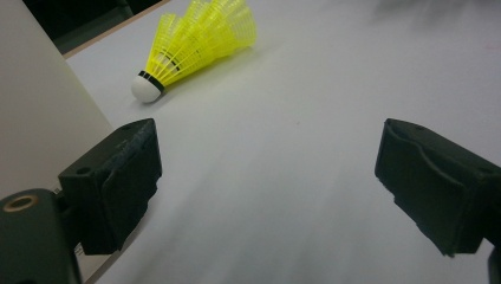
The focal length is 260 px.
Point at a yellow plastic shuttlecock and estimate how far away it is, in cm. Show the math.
Location: (199, 38)
Edge pixels: (170, 14), (200, 67)
Apparent size = √((200 - 170)² + (67 - 14)²) = 61 px
True size ≈ 5.9 cm
Depth = focal length × true size / apparent size = 260 × 5.9 / 61 = 25.1 cm
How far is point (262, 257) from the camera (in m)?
0.127
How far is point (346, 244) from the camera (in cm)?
12.5
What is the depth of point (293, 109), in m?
0.204
